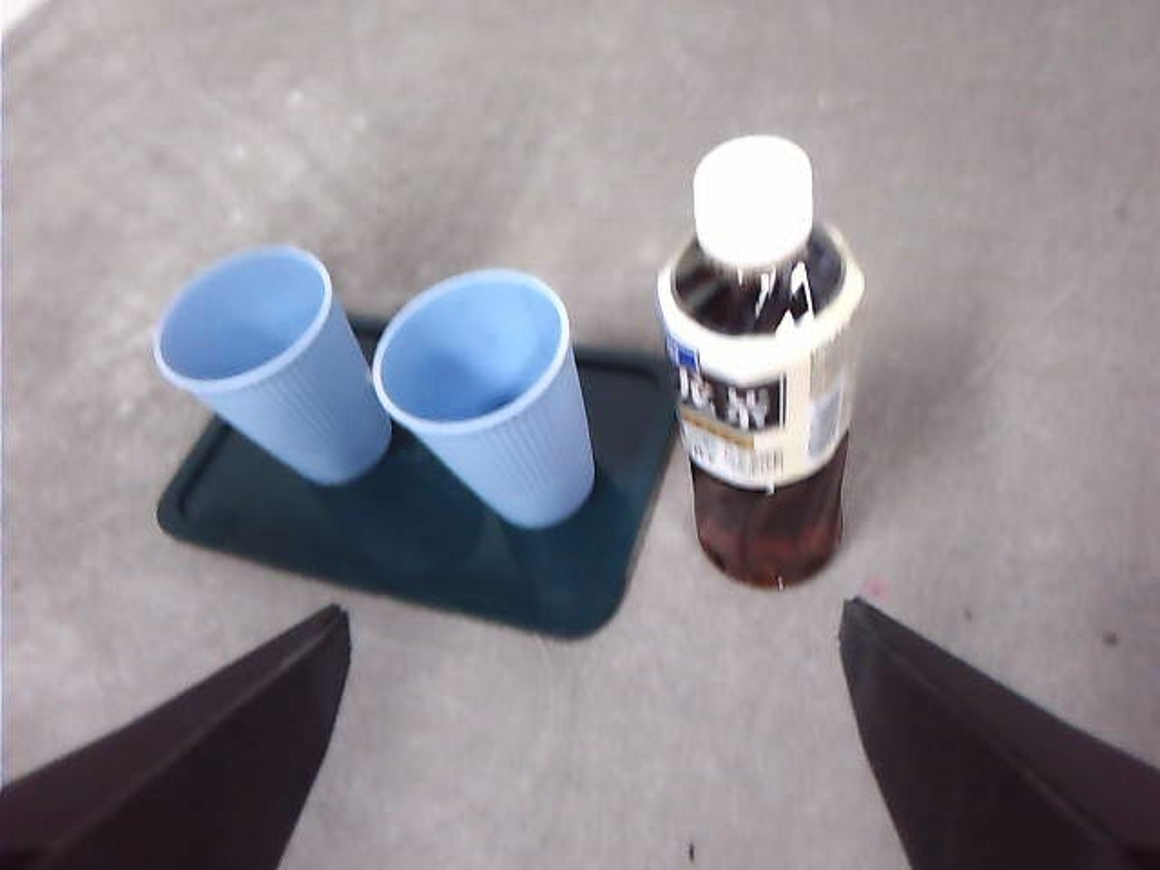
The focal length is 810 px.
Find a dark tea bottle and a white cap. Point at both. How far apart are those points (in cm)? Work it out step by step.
Dark tea bottle: at (758, 298), depth: about 22.4 cm
White cap: at (754, 180), depth: about 21.2 cm
Gap across the image: about 2.9 cm
Depth gap = 22.4 - 21.2 = 1.2 cm
Straight-line distance = sqrt(gap across the image^2 + depth gap^2) = sqrt(2.9^2 + 1.2^2) = 3.1 cm
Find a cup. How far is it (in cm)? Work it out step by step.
Position in the image: (256, 336)
Opposite edges: (239, 431), (334, 298)
Size in pixels = sqrt((334 - 239)^2 + (431 - 298)^2) = 163 px
Real size: about 7.9 cm
Depth = focal length * real size / size in pixels = 810 * 7.9 / 163 = 39.3 cm
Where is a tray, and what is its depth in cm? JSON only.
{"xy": [405, 533], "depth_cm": 41.5}
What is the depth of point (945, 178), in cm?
47.4
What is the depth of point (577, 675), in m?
0.36
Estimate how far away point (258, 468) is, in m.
0.46
